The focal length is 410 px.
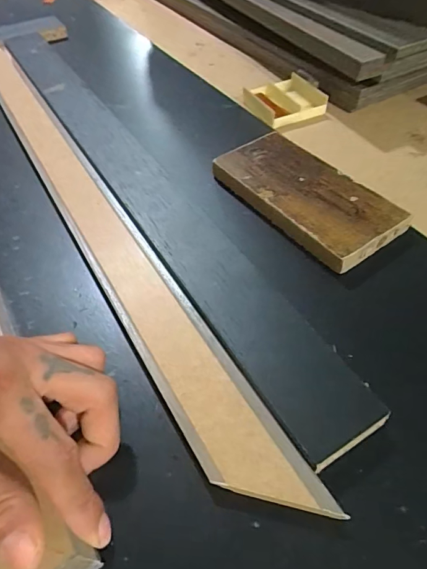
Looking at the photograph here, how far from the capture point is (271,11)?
0.47 metres

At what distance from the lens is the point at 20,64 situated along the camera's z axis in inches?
20.17

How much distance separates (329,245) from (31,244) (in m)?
0.23

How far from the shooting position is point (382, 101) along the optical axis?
1.448ft

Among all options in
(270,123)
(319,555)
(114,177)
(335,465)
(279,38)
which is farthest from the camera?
(279,38)

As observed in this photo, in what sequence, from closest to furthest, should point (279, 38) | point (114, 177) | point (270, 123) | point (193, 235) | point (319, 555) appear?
point (319, 555), point (193, 235), point (114, 177), point (270, 123), point (279, 38)

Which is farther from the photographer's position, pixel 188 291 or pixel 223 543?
pixel 188 291

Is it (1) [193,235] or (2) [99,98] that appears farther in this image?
(2) [99,98]

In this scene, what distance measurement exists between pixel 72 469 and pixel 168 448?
0.06m

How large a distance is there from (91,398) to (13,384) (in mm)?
38

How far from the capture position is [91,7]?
66.7 cm

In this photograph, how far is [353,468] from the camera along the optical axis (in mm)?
212

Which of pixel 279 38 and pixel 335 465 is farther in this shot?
pixel 279 38

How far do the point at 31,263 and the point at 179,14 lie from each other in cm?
52.5

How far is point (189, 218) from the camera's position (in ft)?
1.04

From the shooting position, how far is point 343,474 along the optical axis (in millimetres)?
211

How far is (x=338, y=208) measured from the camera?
1.020 ft

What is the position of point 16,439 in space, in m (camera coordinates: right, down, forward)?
(-0.084, 0.066, 0.177)

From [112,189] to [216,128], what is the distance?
0.461 ft

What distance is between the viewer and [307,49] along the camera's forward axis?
429 millimetres

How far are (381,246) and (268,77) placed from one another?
11.21 inches

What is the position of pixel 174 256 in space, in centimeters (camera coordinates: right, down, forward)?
(-2.8, -2.0, 29.0)

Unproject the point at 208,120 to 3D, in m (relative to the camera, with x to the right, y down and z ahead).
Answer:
(-0.005, -0.174, 0.427)
